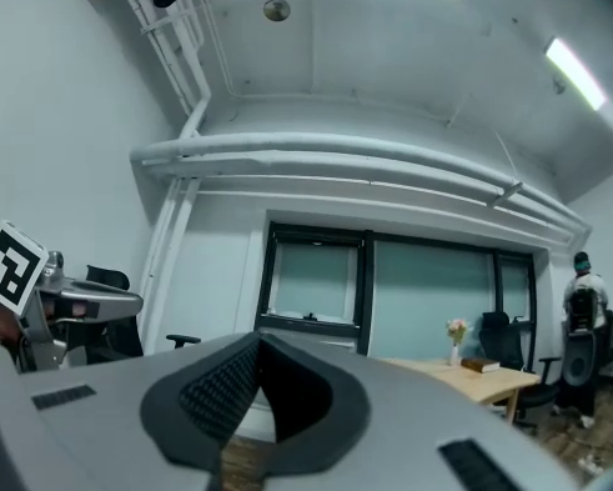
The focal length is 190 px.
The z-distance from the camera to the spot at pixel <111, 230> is ninety-five centimetres.
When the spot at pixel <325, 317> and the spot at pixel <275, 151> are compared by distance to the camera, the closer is the spot at pixel <275, 151>.
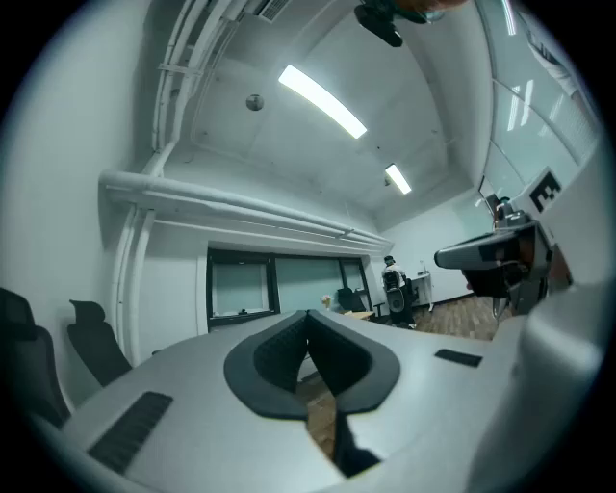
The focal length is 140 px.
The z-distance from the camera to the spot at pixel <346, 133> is one hundred ninety-two centimetres.
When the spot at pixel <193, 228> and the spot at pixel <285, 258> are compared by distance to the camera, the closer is the spot at pixel <193, 228>.
